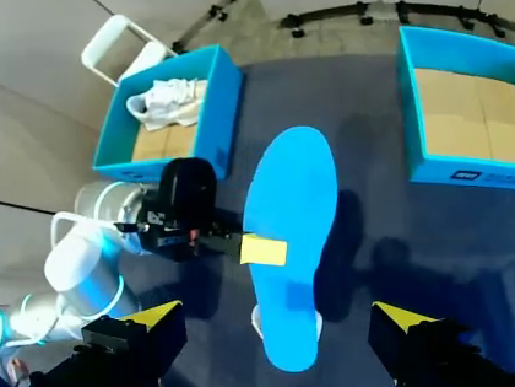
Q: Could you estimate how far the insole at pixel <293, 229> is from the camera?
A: 23.3 cm
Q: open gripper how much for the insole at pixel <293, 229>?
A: 6.9 cm
